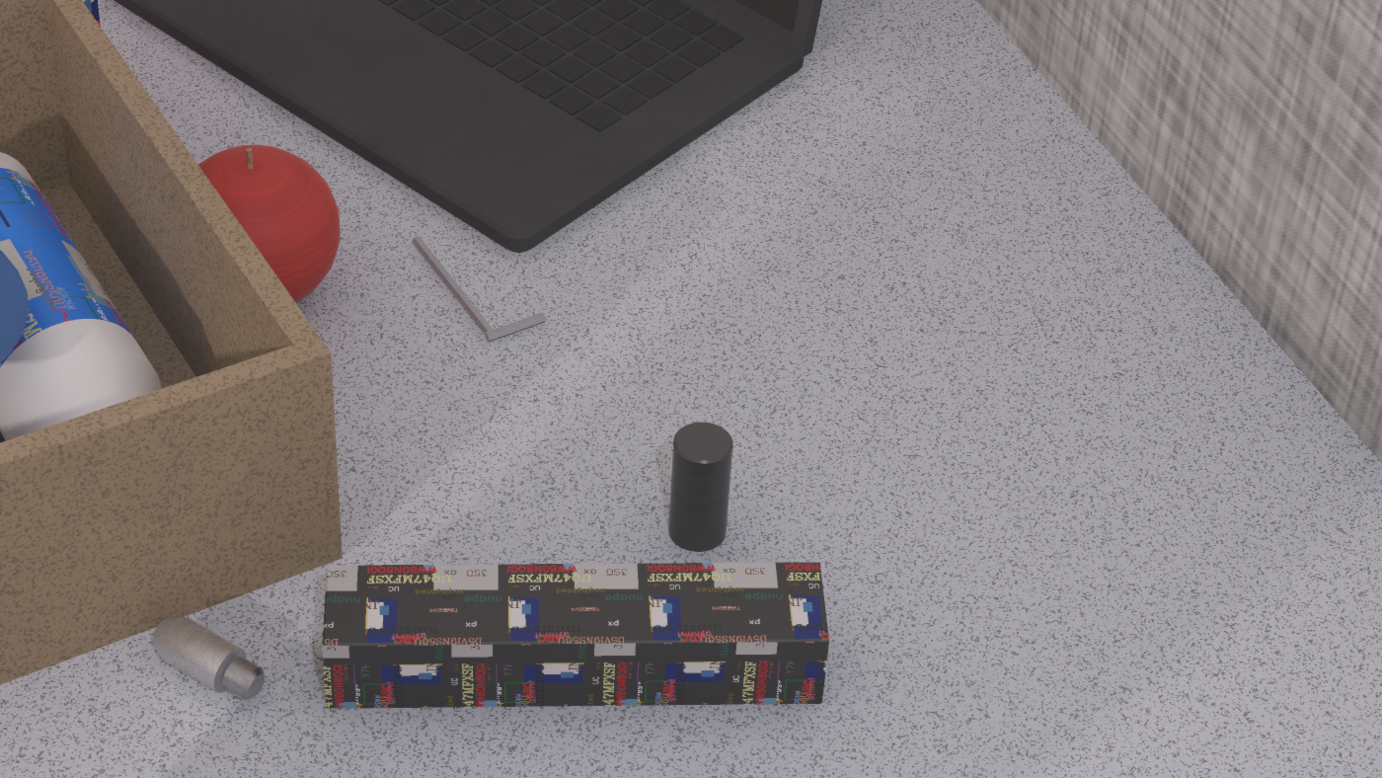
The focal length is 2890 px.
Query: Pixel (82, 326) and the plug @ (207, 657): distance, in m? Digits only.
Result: 0.16
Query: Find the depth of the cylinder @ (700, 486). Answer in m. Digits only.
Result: 1.23
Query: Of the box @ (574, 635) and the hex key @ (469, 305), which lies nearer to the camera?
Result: box
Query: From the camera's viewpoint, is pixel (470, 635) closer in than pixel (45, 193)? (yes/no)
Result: yes
